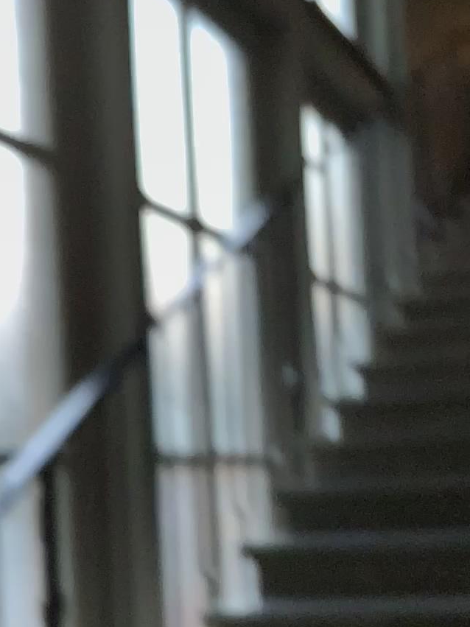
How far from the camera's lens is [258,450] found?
13.2ft

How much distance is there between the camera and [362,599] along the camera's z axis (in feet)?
10.7

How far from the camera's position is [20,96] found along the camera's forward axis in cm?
371

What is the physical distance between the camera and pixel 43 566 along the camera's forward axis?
132 inches

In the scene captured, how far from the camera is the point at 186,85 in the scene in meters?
4.55

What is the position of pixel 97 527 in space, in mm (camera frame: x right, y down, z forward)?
(-393, 614, 3428)

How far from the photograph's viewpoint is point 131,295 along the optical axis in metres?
3.56

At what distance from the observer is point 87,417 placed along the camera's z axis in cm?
300

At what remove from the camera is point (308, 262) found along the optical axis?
484cm

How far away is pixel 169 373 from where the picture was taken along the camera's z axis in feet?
14.3
